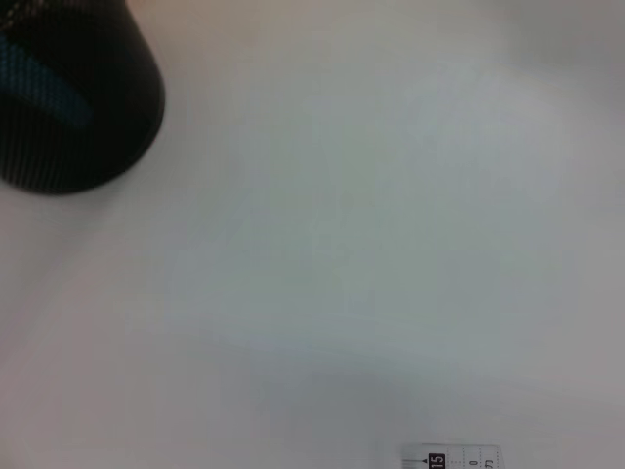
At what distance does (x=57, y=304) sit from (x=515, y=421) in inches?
6.51

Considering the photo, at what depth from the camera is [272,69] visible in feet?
0.787

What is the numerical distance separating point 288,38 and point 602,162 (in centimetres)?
13.1

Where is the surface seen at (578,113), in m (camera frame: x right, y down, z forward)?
(0.105, -0.047, 0.230)

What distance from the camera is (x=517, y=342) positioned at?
0.208m

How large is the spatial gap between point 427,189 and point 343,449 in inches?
3.87

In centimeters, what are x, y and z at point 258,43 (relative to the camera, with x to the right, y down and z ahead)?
(-1.9, -7.9, 24.3)

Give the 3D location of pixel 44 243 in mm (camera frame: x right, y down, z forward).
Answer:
(-97, 3, 224)

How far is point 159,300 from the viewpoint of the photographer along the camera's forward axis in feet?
0.710

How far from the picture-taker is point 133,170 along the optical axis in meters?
0.230

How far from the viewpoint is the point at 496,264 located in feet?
0.708

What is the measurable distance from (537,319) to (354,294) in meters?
0.064

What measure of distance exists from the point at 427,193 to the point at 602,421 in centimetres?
9.7

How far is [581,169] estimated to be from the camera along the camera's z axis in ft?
0.736

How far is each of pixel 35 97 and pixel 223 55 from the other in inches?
3.59

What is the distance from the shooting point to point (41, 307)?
21.7 cm

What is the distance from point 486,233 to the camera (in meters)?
0.219

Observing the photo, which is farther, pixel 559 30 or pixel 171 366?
pixel 559 30

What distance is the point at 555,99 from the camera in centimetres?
23.2
